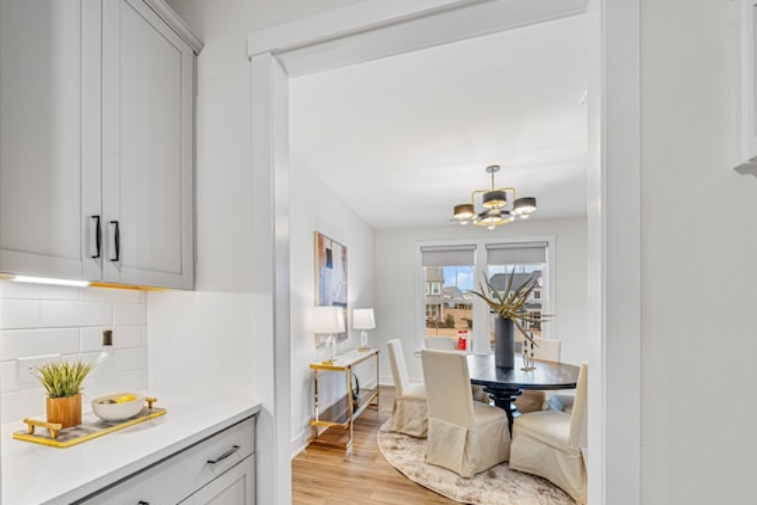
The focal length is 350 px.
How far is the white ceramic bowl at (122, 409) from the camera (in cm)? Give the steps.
Edges: (93, 412), (146, 401)
Physical size ≈ 16.2 cm
Apparent size = √((146 - 93)² + (412 - 401)²) = 54 px
Distance from the camera = focal length · physical size / apparent size = 350 · 16.2 / 54 = 105.0 cm
